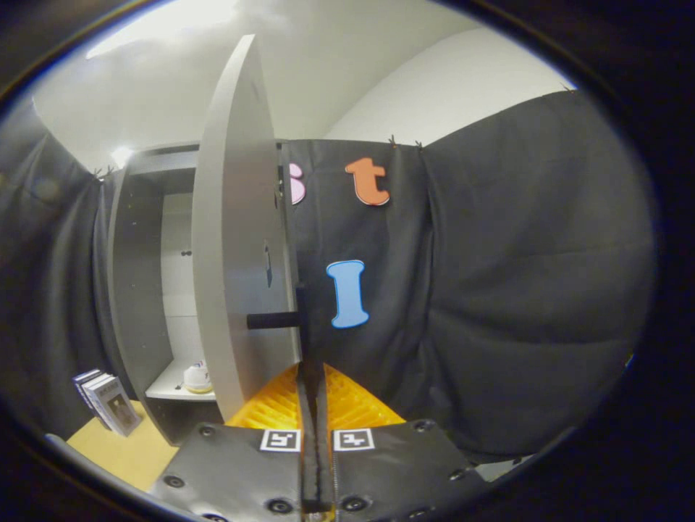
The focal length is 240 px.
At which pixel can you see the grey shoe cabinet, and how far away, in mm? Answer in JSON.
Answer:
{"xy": [138, 290], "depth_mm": 366}

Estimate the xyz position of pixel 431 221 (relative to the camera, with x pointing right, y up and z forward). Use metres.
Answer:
(0.442, 0.235, 1.169)

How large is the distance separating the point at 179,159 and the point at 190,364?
0.59 m

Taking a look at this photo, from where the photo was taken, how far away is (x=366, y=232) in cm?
107.2

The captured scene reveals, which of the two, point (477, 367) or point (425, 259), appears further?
point (425, 259)

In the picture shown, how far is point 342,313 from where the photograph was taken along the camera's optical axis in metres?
1.00

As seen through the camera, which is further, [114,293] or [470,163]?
[470,163]

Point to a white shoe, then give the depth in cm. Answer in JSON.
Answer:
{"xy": [197, 376], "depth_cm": 32.4}

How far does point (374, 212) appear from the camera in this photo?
1.10m

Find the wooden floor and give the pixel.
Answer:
[124, 453]

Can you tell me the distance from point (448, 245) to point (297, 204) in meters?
0.74

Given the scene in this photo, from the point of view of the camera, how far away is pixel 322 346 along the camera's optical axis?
3.183ft

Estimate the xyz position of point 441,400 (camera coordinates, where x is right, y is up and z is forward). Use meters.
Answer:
(0.519, -0.799, 0.947)

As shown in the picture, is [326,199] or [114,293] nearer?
[114,293]

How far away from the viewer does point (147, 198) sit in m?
0.42

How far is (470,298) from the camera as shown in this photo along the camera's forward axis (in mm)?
952

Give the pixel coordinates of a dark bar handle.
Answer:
[274, 320]

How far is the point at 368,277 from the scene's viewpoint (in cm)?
105.2

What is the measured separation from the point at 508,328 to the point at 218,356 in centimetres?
103.2

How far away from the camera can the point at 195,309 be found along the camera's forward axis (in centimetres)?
56.2

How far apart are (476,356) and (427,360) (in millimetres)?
288
